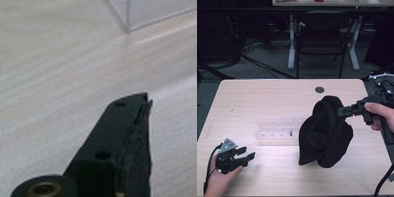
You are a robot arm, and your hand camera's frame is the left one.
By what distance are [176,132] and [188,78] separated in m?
0.027

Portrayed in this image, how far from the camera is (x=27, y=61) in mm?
174

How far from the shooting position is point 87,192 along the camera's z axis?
7.7 cm

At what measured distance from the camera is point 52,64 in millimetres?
173

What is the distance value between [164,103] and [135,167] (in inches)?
3.11

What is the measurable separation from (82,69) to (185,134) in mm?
52

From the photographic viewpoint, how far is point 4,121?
0.159 metres

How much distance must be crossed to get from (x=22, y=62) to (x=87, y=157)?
0.342ft

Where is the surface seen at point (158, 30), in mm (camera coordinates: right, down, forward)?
(28, -32, 181)

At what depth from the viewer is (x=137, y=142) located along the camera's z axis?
8.5cm

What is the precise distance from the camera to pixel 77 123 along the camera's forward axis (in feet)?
0.514

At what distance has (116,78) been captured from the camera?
0.549 feet

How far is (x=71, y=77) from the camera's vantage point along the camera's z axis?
16.9cm

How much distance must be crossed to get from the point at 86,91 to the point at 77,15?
43 millimetres

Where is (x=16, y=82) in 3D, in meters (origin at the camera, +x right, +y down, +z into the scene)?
(-0.031, -0.006, 0.169)

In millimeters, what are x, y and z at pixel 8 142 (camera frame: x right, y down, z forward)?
(-32, 16, 154)

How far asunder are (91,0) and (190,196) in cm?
10.6

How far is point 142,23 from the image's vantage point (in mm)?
180
